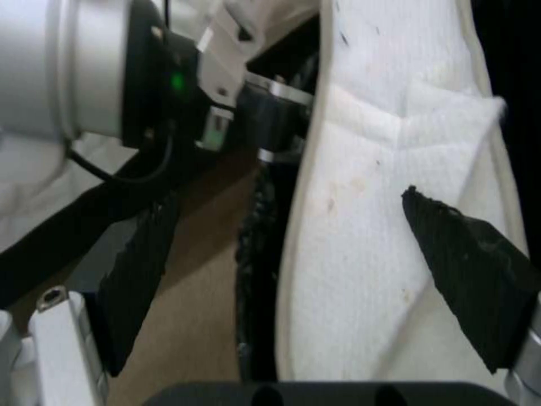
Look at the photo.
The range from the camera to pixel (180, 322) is 662mm.
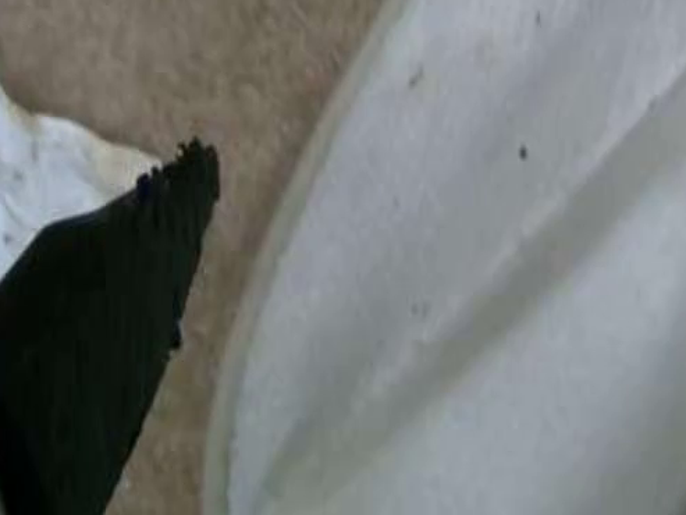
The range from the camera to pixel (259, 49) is 182mm.
